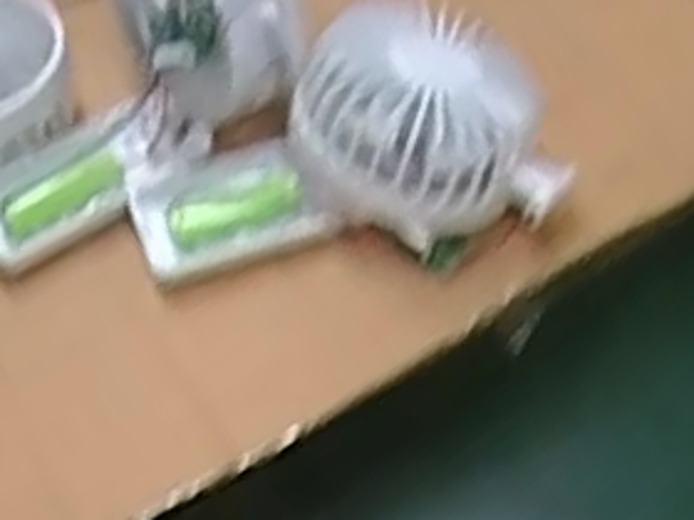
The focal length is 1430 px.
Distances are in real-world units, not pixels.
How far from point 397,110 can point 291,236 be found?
0.217 feet

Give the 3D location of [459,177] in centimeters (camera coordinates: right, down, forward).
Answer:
(3.9, -2.9, 49.3)

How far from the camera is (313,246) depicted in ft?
1.713

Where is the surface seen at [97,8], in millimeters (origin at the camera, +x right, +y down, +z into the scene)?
(-113, -114, 656)

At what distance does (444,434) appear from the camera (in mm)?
464

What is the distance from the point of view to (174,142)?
55.8cm

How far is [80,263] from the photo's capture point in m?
0.528

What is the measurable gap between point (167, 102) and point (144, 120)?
12 millimetres

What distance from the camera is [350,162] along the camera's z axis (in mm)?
496

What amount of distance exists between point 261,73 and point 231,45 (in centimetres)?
2.3

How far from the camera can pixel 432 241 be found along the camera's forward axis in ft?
1.647

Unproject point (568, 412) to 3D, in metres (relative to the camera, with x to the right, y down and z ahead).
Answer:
(0.073, 0.050, 0.468)

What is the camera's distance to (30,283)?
1.726 ft

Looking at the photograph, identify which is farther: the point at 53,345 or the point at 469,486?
the point at 53,345

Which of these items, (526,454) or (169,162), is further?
(169,162)

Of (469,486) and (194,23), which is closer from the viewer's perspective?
(469,486)

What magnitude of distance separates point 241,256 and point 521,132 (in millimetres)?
110

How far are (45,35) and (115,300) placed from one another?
0.373ft

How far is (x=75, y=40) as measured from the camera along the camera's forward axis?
664 mm

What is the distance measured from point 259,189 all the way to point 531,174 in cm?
10.3

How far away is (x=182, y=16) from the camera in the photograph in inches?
20.45
